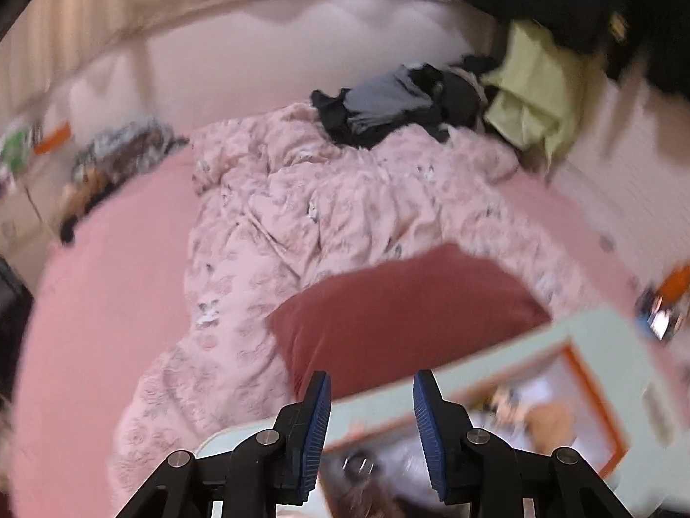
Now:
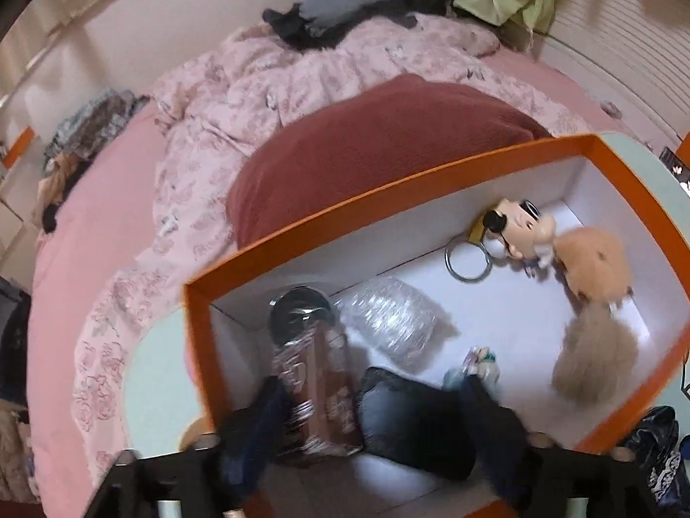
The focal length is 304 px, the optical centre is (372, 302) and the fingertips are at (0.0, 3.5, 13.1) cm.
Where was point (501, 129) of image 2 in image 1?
[509, 317]
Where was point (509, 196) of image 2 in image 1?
[503, 383]
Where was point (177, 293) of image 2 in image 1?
[225, 397]
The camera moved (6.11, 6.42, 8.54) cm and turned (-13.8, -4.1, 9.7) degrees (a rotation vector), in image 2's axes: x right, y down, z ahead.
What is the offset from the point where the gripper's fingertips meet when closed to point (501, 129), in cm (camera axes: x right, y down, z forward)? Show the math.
Same point in image 1: (509, 317)
Lens distortion: too large to triangulate
Depth by eye ≈ 21.5 cm
Right of the camera ≈ 11.2 cm
Down from the camera ≈ -15.0 cm
Offset = (right, down, depth) − fingertips = (11.2, -15.0, 21.5) − (0.0, 3.5, 13.1) = (11.2, -18.5, 8.4) cm
If I closed now, would that point be between the fingertips? no
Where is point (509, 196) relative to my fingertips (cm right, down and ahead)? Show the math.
Same point in image 1: (503, 383)
Lens distortion: too large to triangulate
Depth by eye ≈ 15.6 cm
Right of the camera ≈ 8.0 cm
Down from the camera ≈ -6.2 cm
Offset = (right, down, depth) − fingertips = (8.0, -6.2, 15.6) − (0.0, 3.5, 13.1) = (8.0, -9.7, 2.5) cm
If I closed now, would that point be between the fingertips? no
